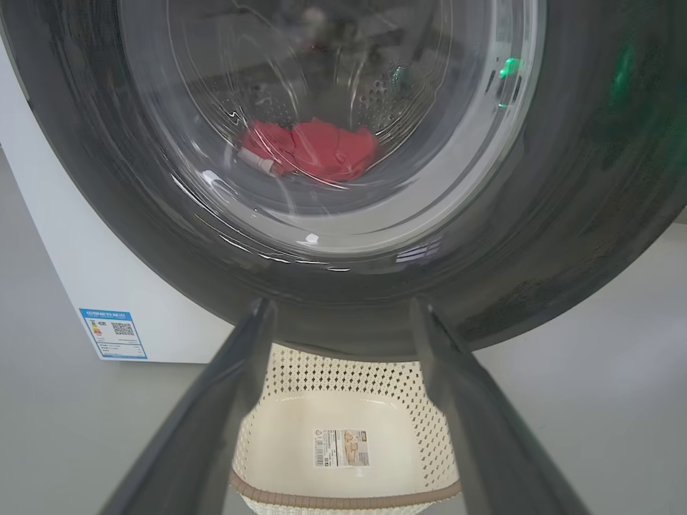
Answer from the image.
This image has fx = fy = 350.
* **the surface at (137, 407) depth estimate (m):** 0.515
* **depth excess of the surface at (509, 372) over the surface at (413, 458) (m):** 0.174
* **the surface at (340, 136) range from camera (m):** 0.430
* **camera-to-surface at (323, 486) distance (m):** 0.457
* **the surface at (361, 483) distance from viewpoint (m):** 0.464
* **depth of the surface at (134, 397) (m):** 0.528
* **spatial distance the surface at (413, 458) to the surface at (340, 136) (m):** 0.464
